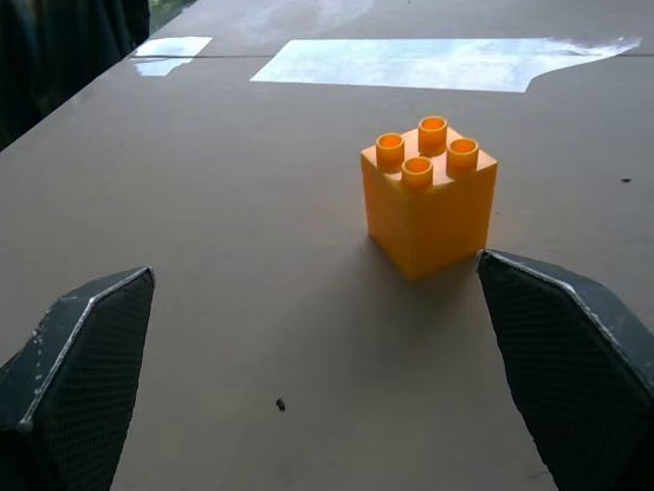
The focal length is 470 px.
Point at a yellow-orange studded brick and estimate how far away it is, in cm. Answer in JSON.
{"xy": [427, 194], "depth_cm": 15.7}
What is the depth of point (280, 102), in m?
0.325
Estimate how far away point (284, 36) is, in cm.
41.7
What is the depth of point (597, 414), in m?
0.064
